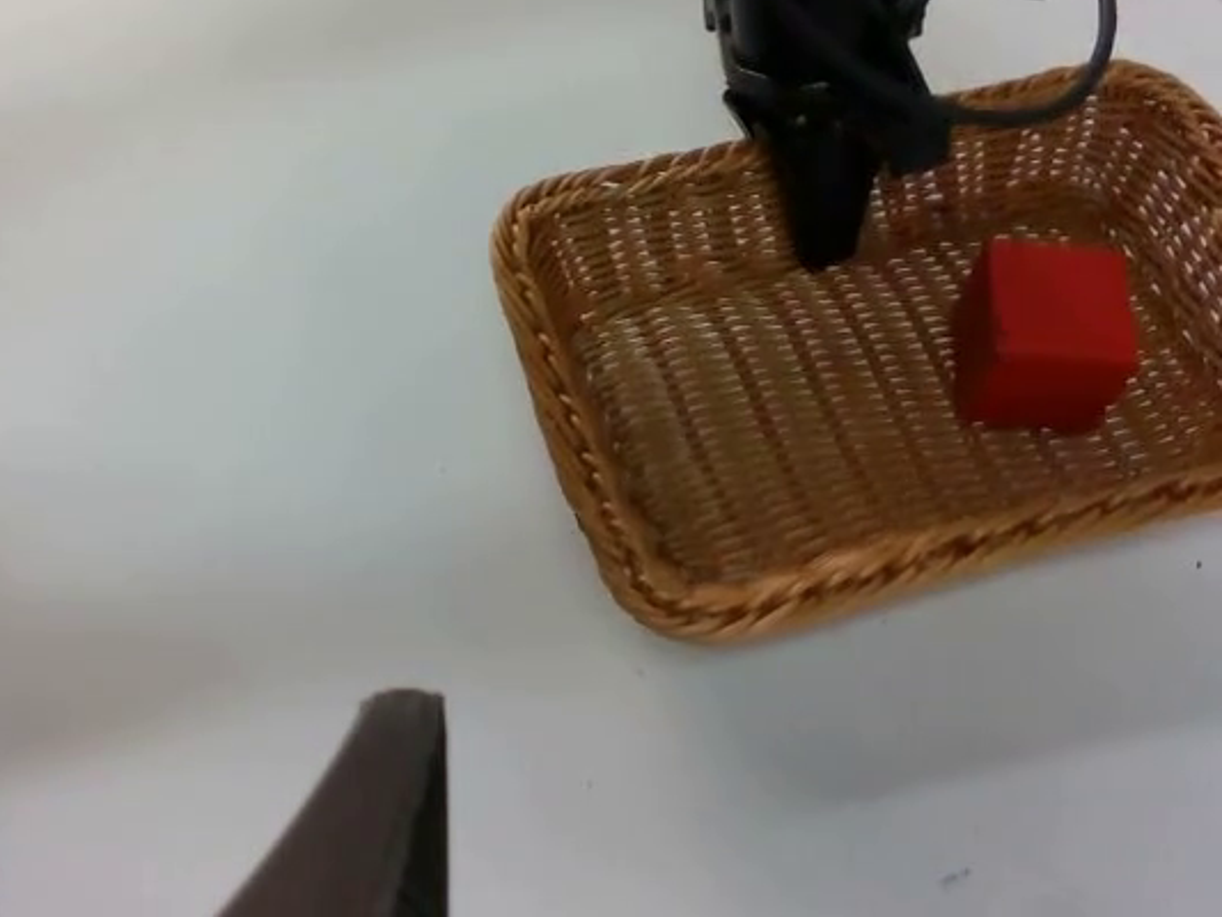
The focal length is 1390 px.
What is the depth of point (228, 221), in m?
0.606
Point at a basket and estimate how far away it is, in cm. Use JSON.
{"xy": [771, 468], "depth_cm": 55.6}
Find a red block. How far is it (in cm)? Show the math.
Pixel: (1046, 342)
Edges: (952, 330), (1137, 341)
Span in pixels = sqrt((1137 - 952)^2 + (341 - 330)^2) = 185 px
Physical span ≈ 7.0 cm
Distance from the camera = focal length * physical span / span in pixels = 1390 * 7.0 / 185 = 52.6 cm
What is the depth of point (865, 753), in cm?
50.9
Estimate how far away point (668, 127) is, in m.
0.661
